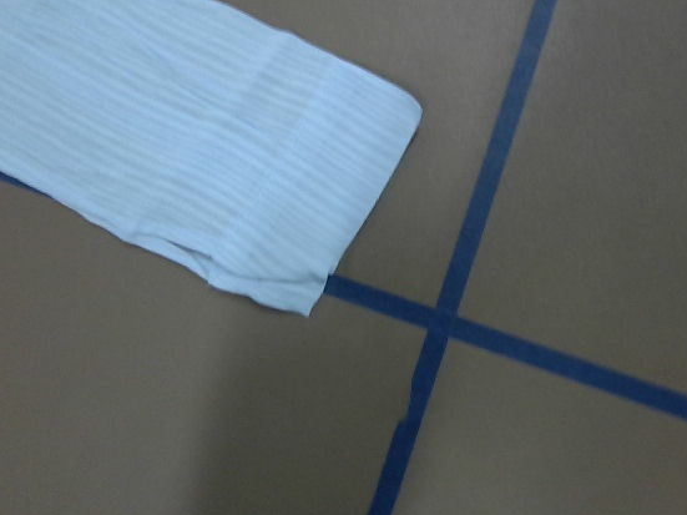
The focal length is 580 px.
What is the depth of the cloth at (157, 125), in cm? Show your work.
Real size ~ 12.3 cm
Endpoints: (106, 228), (218, 2)
Apparent size = sqrt((218 - 106)**2 + (228 - 2)**2) = 252 px
Depth = focal length * real size / apparent size = 580 * 12.3 / 252 = 28.3 cm
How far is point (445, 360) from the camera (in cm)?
25.9
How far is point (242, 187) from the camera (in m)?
0.273
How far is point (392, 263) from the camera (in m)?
0.265
